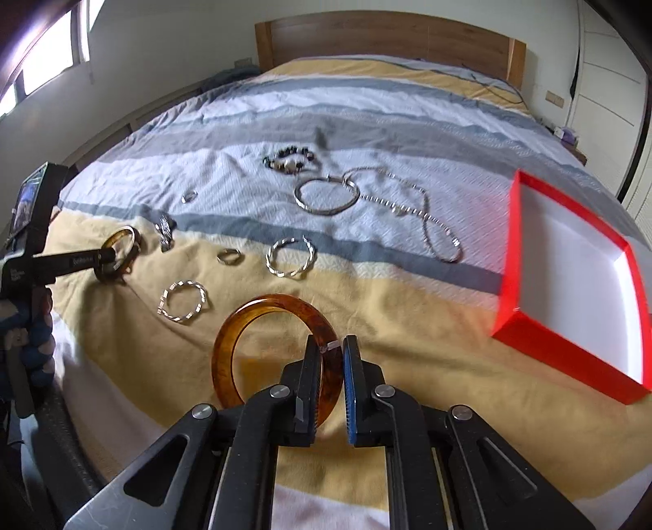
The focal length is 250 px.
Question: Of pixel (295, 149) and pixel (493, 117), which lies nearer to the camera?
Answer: pixel (295, 149)

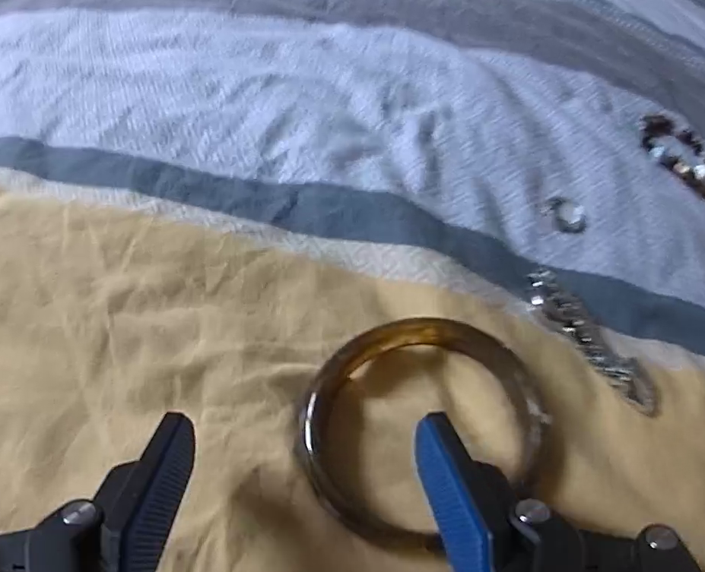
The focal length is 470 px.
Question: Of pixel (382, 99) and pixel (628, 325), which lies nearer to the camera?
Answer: pixel (628, 325)

